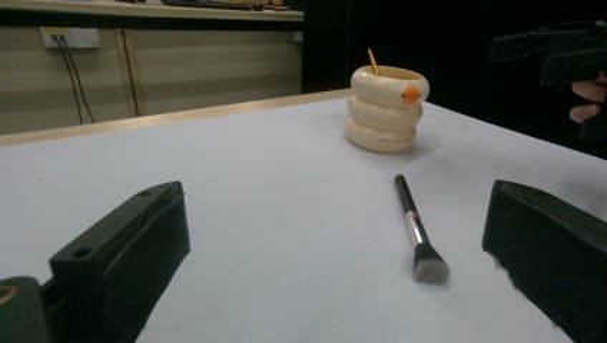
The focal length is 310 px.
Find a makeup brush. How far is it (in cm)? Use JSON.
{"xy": [431, 267], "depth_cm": 22.0}
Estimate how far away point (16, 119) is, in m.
1.16
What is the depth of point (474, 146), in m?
0.47
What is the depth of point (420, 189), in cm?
34.3
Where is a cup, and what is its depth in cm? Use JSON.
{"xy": [388, 96], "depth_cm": 37.4}
